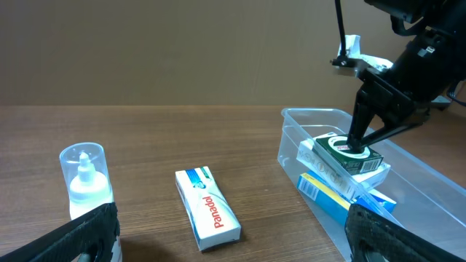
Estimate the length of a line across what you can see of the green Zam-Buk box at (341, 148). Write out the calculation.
Physical size ≈ 7.9 cm
Endpoints: (324, 137), (374, 170)
Apparent size = √((374 - 324)² + (170 - 137)²) = 60 px
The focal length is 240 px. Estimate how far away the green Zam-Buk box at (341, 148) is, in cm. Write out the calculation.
Depth = focal length · physical size / apparent size = 240 · 7.9 / 60 = 31.6 cm
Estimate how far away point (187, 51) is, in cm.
54.8
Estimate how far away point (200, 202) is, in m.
0.294
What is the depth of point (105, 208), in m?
0.087
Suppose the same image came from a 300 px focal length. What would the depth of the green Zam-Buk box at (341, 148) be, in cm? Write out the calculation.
Depth = focal length · physical size / apparent size = 300 · 7.9 / 60 = 39.5 cm
